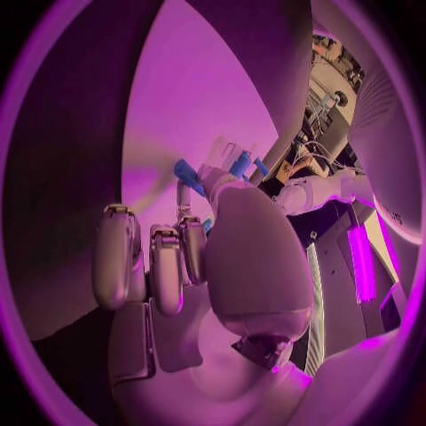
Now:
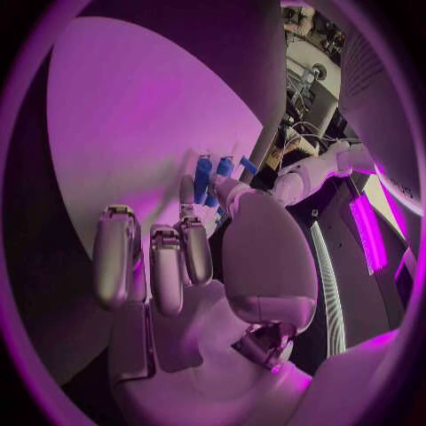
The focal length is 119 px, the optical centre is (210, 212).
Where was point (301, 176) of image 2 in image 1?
[305, 190]
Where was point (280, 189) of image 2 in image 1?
[285, 198]
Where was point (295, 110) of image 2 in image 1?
[310, 130]
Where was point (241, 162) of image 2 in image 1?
[255, 163]
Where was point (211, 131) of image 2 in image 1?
[238, 125]
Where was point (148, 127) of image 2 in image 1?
[198, 103]
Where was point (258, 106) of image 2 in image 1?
[278, 116]
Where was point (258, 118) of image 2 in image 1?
[275, 126]
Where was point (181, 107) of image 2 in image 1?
[222, 98]
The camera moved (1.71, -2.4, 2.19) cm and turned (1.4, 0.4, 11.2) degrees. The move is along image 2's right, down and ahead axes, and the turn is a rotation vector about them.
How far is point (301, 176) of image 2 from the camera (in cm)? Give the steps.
Same point in image 1: (305, 190)
Lens distortion: too large to triangulate
Estimated depth ≈ 34.3 cm
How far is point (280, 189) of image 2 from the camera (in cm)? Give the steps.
Same point in image 1: (285, 198)
Lens distortion: too large to triangulate
Estimated depth ≈ 34.5 cm
